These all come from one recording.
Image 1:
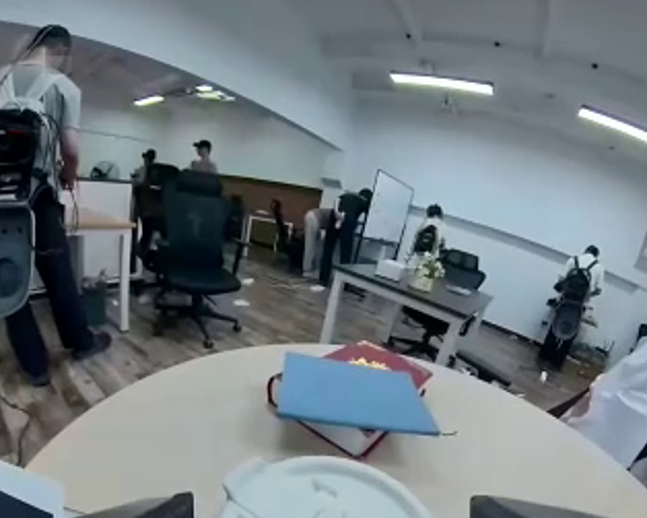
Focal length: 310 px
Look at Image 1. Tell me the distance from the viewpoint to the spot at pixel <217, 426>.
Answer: Around 0.37 meters
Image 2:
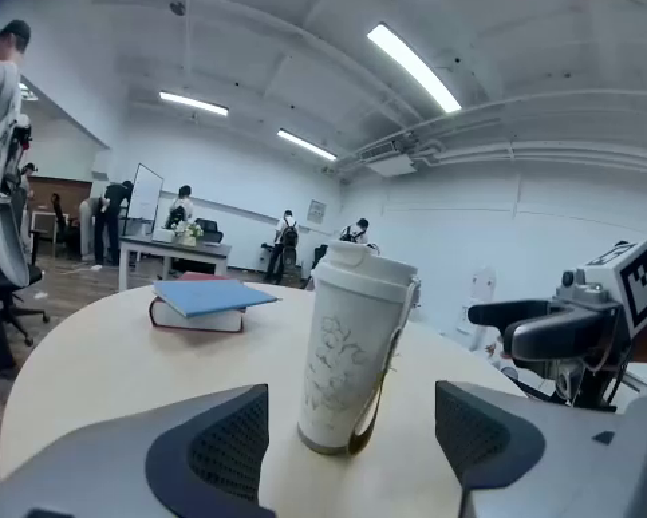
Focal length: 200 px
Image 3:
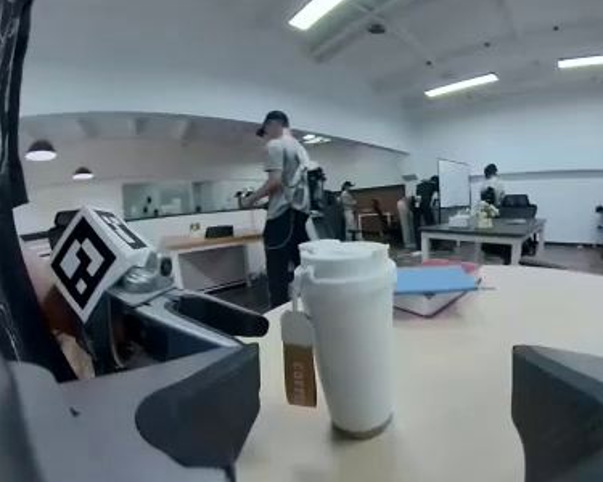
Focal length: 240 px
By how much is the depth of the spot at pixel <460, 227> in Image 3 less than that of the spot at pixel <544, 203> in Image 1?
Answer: 2.58 meters
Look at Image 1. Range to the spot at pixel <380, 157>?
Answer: Around 5.31 meters
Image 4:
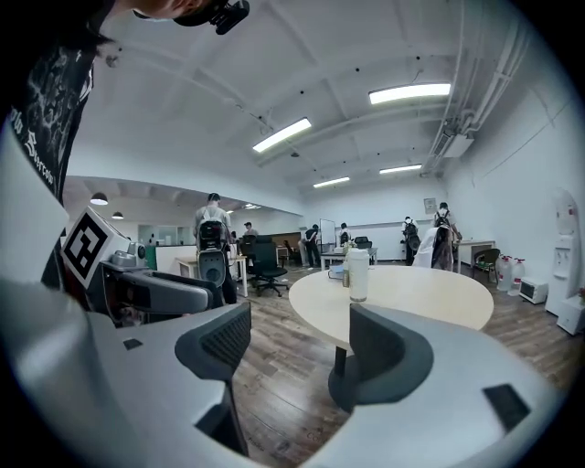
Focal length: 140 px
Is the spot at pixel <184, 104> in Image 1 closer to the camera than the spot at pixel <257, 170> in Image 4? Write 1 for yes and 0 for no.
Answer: 0
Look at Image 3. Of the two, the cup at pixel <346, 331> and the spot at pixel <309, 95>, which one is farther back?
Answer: The spot at pixel <309, 95>
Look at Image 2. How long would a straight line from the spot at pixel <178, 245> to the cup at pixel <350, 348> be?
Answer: Around 1.69 meters
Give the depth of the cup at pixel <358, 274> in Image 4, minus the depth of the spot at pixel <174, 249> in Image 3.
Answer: -1.56 meters
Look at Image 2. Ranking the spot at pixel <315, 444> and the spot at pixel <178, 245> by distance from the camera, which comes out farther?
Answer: The spot at pixel <178, 245>
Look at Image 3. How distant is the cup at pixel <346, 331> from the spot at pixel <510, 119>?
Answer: Around 5.45 meters
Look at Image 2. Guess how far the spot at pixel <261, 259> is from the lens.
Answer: Around 5.31 meters
